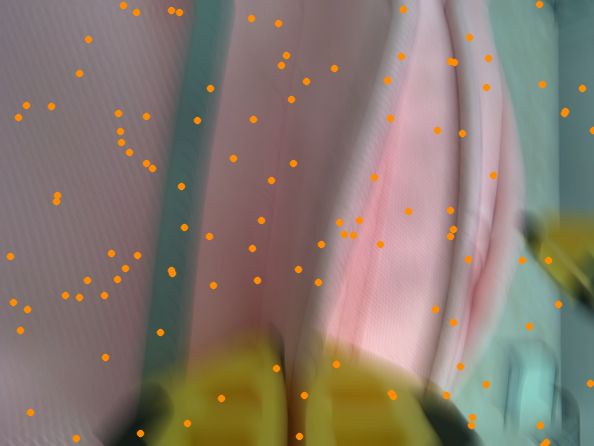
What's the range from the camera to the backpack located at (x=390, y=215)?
The depth is 9.7 cm.
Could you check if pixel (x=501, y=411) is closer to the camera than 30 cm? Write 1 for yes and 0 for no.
0
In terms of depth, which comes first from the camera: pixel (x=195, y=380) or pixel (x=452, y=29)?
Pixel (x=195, y=380), by the look of it.
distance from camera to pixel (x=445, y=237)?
About 10.2 cm.
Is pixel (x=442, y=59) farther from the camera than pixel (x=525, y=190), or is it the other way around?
Pixel (x=525, y=190) is farther.
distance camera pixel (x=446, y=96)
It's roughly 10.0 cm from the lens.
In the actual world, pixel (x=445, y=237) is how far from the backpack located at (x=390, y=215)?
Approximately 1.9 cm.
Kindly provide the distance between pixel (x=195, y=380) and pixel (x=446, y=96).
Just about 9.5 cm.
